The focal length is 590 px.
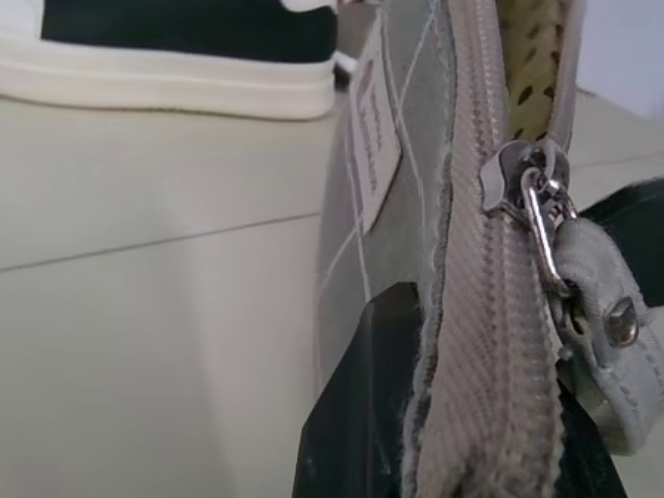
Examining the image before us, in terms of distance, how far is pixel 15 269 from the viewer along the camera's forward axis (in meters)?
0.233

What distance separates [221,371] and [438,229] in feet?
0.483

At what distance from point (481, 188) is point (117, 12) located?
1.071 ft

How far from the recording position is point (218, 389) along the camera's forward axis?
0.657ft

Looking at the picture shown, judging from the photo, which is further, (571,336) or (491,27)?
(491,27)

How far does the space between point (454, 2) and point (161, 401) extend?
15.0 centimetres

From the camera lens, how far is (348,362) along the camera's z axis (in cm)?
7.1

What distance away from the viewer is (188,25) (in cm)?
35.2

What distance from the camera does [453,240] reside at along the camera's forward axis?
0.071 meters

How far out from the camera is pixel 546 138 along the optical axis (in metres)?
0.081

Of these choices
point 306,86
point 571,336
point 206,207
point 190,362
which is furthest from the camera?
point 306,86

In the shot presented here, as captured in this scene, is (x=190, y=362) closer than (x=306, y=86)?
Yes

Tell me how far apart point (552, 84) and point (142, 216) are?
8.89 inches

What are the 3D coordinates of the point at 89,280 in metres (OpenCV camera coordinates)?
(-0.094, 0.012, 0.235)

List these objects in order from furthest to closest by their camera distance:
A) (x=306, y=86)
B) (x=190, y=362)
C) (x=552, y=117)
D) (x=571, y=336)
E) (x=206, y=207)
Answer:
(x=306, y=86) → (x=206, y=207) → (x=190, y=362) → (x=552, y=117) → (x=571, y=336)

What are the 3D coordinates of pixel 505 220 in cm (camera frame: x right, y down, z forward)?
(2.1, -0.3, 6.9)

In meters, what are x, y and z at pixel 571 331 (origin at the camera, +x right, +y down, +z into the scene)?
(0.027, 0.009, 0.063)

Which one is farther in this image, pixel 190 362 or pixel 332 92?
pixel 332 92

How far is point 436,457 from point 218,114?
361mm

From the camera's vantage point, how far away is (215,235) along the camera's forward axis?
275 mm

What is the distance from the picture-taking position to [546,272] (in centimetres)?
6.4

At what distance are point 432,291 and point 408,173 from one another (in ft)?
0.140

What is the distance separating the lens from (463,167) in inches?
3.02
